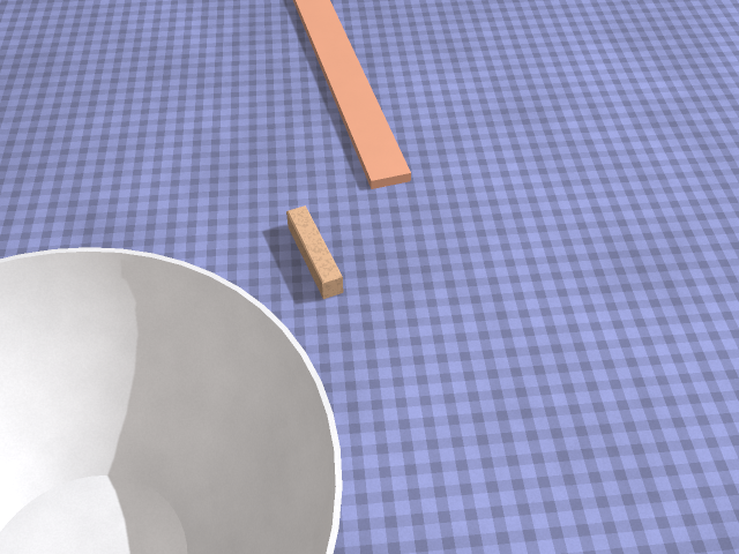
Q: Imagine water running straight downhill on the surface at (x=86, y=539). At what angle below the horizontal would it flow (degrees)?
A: approx. 0 deg
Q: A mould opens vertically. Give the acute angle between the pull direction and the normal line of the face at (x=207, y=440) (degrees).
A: approx. 47 deg
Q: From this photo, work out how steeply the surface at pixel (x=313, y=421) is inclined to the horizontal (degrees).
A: approx. 64 deg
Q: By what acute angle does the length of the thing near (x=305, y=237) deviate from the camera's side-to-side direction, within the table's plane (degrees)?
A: approx. 67 deg
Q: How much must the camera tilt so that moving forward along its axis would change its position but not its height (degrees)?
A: approx. 50 deg
